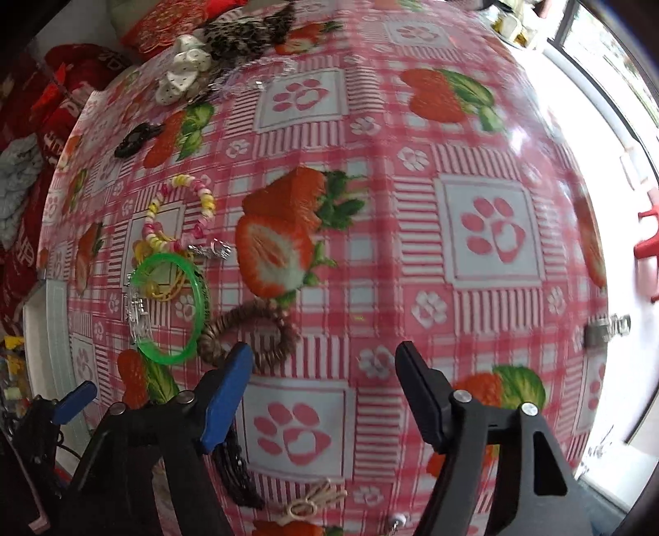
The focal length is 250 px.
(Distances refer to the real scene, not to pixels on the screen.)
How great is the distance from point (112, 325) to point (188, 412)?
186mm

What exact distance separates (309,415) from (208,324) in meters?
0.081

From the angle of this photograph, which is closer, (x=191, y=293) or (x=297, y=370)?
(x=297, y=370)

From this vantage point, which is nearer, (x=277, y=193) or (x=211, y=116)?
(x=277, y=193)

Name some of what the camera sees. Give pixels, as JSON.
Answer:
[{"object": "brown coiled spiral hair tie", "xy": [251, 330]}]

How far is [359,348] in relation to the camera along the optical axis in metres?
0.134

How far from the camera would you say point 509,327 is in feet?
0.393

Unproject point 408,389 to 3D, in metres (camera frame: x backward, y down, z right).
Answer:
(-0.095, 0.045, 0.036)

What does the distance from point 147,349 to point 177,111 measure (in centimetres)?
24.5

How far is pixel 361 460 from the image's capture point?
0.124 meters

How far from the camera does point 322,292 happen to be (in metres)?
0.142

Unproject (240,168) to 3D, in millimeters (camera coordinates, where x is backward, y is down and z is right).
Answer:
(-167, -83, -60)

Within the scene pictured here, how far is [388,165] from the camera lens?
0.478 ft

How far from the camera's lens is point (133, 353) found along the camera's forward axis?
0.164m

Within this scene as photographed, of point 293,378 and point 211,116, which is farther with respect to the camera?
point 211,116

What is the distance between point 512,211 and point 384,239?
0.308 ft

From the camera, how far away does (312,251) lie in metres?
0.147

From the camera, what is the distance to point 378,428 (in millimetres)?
126
